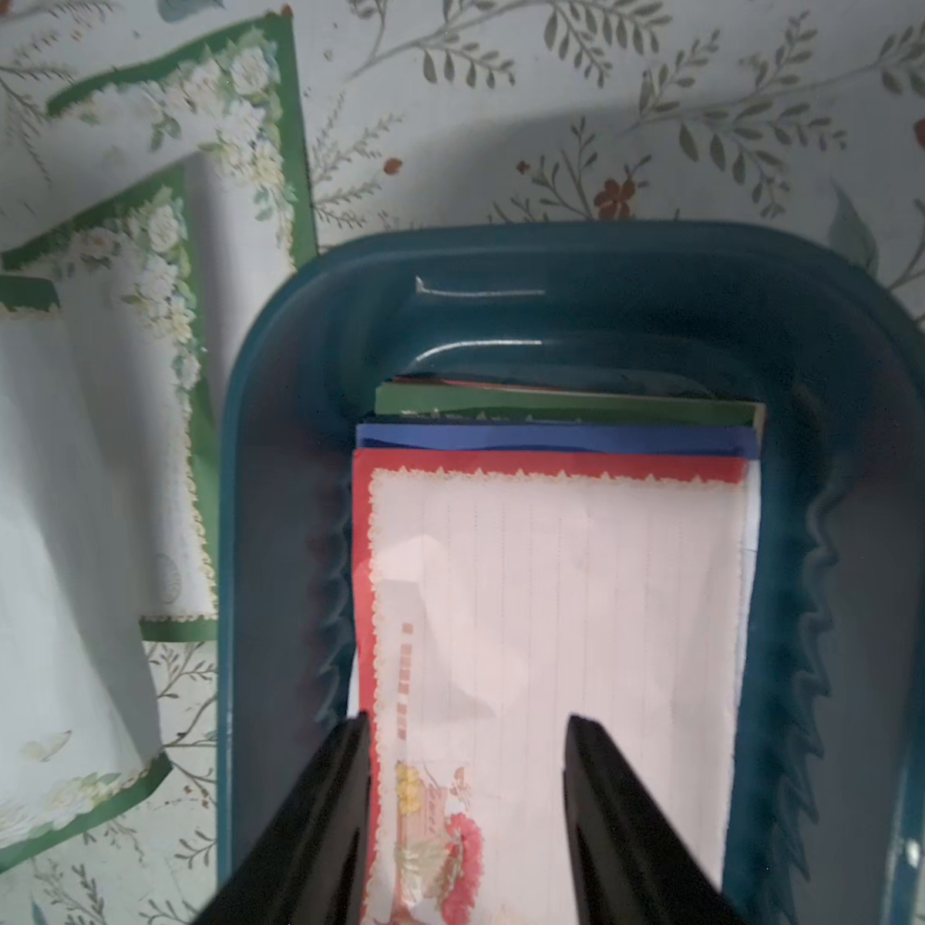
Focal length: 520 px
how much do we shift the wrist sideways to center the fingers on the stationery paper at column 550, row 608
Tell me briefly.
24 mm to the right, approximately.

Would the gripper still be short of the stationery paper at column 550, row 608 after advancing 40 mm in the direction it points? (Y/N)
Y.

